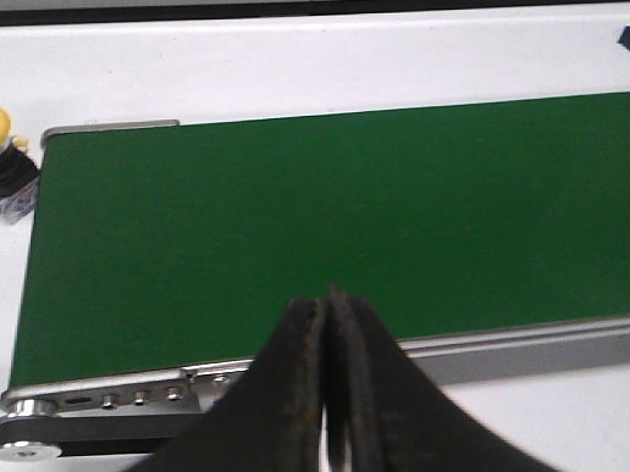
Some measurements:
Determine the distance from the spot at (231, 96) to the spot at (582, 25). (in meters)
0.324 m

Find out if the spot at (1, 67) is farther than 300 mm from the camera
Yes

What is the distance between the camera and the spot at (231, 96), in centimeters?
46.7 cm

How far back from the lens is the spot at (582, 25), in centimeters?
53.0 cm

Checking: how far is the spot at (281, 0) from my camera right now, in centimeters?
51.9 cm

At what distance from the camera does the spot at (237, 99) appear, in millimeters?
465 mm

